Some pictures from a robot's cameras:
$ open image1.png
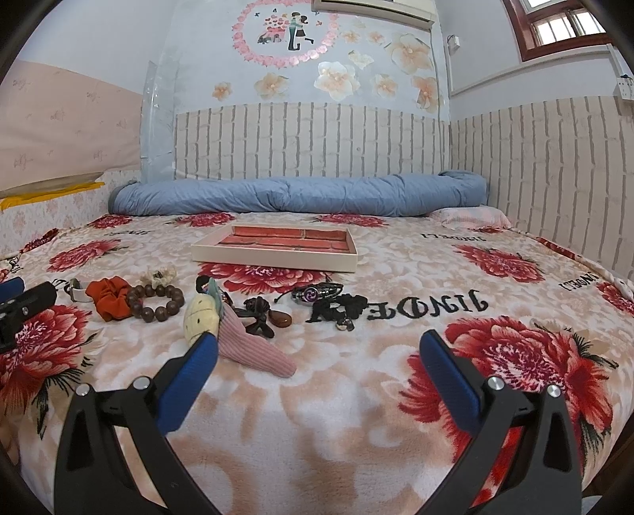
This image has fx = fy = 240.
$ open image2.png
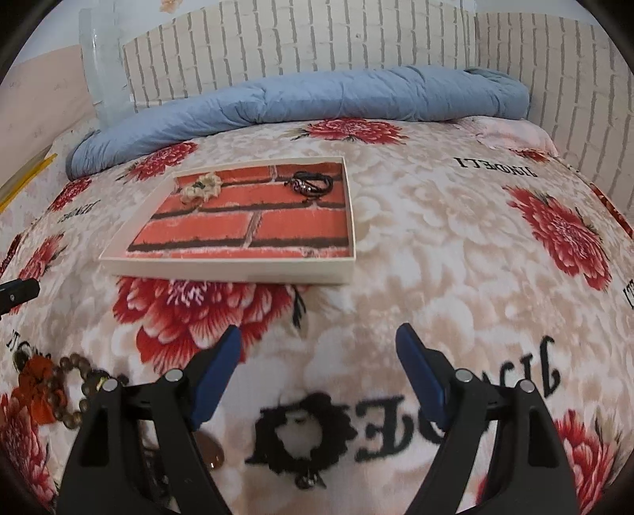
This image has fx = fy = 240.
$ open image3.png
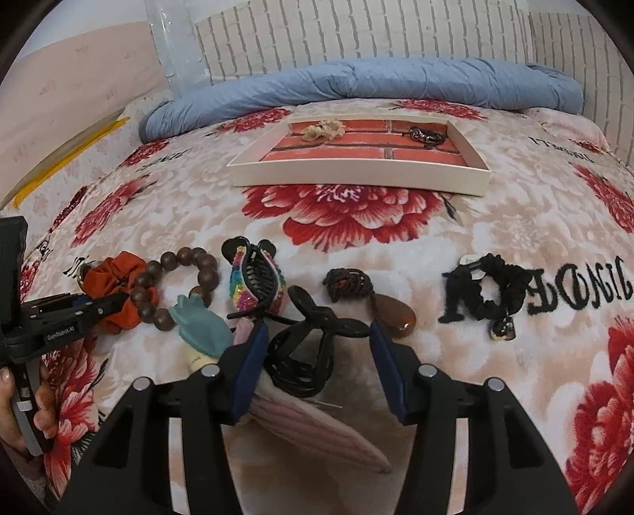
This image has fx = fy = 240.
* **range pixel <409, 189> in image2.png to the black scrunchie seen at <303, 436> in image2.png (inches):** 13
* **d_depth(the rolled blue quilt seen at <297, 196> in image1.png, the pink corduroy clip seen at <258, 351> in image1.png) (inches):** 33
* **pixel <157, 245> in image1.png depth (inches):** 21
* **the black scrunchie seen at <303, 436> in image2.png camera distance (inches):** 5
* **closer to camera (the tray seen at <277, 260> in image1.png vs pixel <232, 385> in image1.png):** pixel <232, 385> in image1.png
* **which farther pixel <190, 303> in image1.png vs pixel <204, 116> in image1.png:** pixel <204, 116> in image1.png
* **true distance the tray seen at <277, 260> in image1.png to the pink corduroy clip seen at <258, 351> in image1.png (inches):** 10
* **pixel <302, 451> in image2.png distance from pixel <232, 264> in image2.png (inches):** 7
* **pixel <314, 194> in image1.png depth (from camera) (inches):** 40
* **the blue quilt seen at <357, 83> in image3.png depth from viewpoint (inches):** 26
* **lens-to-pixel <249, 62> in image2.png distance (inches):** 32
